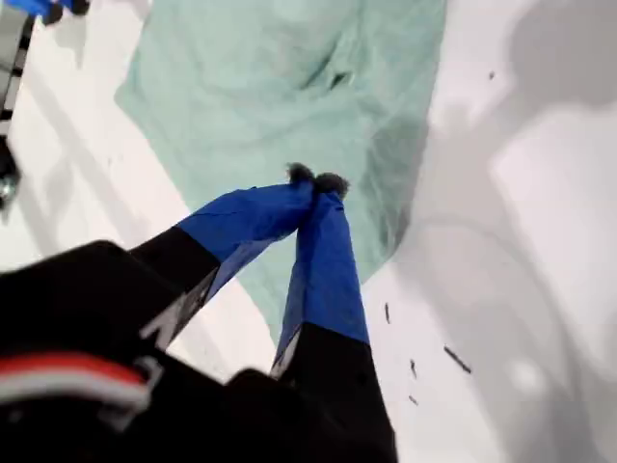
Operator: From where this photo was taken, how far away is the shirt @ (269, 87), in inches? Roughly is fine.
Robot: It's 14in away.
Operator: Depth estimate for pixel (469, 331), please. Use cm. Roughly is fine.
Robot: 26cm, roughly.
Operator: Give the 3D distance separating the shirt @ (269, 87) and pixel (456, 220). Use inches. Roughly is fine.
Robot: Just about 7in.
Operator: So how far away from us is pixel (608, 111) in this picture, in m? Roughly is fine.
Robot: About 0.21m from the camera.
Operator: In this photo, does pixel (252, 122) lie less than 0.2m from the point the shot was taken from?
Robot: nope
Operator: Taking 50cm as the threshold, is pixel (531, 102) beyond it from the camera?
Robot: nope
